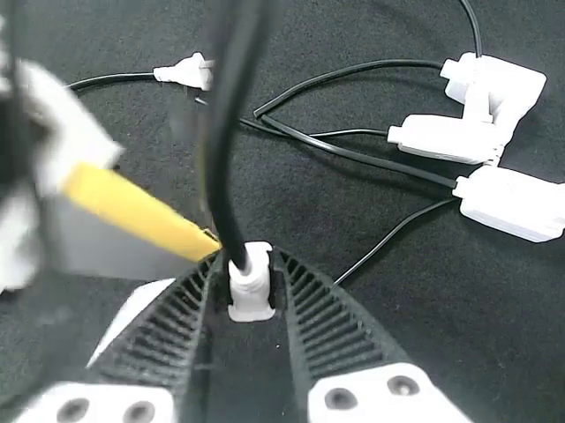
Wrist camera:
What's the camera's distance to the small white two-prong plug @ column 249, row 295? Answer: 13.0 centimeters
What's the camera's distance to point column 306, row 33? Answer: 28.9 centimeters
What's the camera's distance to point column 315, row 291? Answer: 11.2 centimeters
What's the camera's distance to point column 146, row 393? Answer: 7.5 centimeters
